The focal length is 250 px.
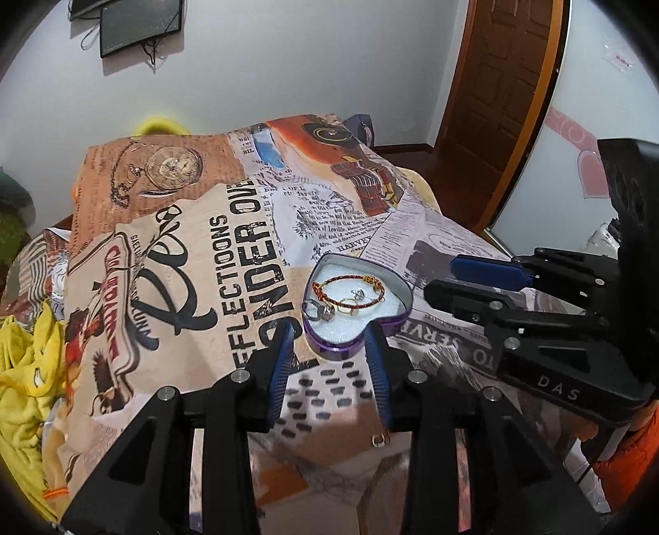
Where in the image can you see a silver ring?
[317,310]

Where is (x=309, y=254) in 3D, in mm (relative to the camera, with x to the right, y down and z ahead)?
(-22, -13, 286)

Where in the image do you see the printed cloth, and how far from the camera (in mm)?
[214,264], 260 mm

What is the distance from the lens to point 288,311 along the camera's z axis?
24.2cm

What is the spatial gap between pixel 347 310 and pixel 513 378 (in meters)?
0.15

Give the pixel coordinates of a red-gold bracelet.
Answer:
[350, 293]

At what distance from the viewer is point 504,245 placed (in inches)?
43.30

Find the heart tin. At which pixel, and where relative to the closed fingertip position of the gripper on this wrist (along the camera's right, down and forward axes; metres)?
(396,325), offset (0.059, 0.019, 0.084)

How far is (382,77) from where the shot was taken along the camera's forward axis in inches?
51.87

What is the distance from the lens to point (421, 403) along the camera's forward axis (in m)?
0.06

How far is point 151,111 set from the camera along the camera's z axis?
819mm

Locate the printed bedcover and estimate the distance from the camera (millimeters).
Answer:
[198,247], 267 millimeters

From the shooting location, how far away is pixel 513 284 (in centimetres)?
12.6

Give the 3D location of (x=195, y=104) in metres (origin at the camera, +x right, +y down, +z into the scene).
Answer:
(-0.663, -0.793, 0.933)

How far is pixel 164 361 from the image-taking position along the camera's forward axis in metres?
0.17

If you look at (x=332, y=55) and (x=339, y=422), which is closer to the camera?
(x=339, y=422)

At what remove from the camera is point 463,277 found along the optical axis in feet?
0.51

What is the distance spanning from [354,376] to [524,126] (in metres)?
1.21

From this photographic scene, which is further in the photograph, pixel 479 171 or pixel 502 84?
pixel 479 171

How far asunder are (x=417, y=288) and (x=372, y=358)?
18.5cm

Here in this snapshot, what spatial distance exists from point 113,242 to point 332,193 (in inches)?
14.97

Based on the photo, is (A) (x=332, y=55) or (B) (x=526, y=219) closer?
(B) (x=526, y=219)
